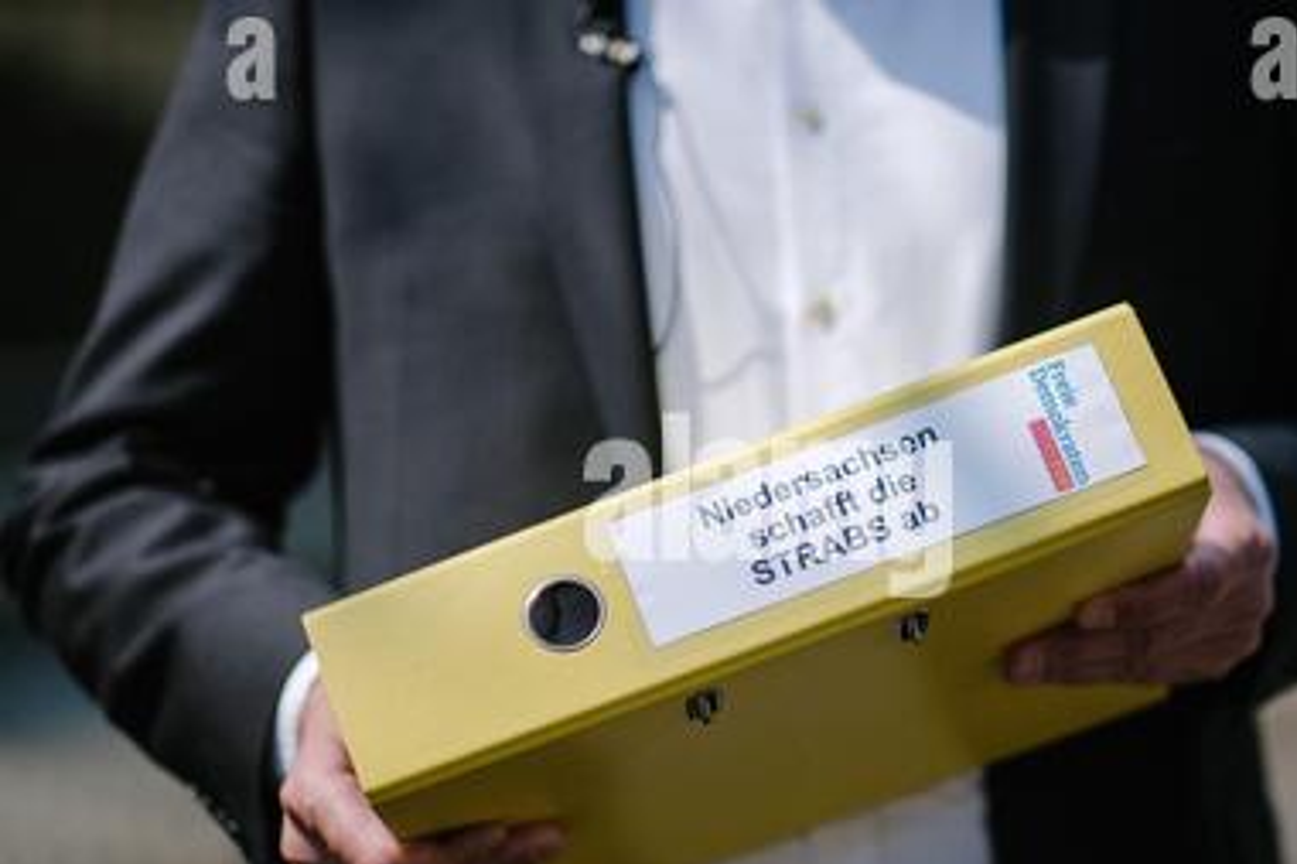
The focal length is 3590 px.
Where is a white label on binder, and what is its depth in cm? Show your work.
Location: (875, 496)
Edges: (629, 585), (1121, 408)
Size in the image = √((1121 − 629)² + (585 − 408)²) = 523 px
Physical size ≈ 18.3 cm
Depth = focal length × physical size / size in the image = 3590 × 18.3 / 523 = 125.6 cm
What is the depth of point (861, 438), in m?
1.262
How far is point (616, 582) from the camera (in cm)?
125.4
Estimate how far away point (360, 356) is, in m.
1.491
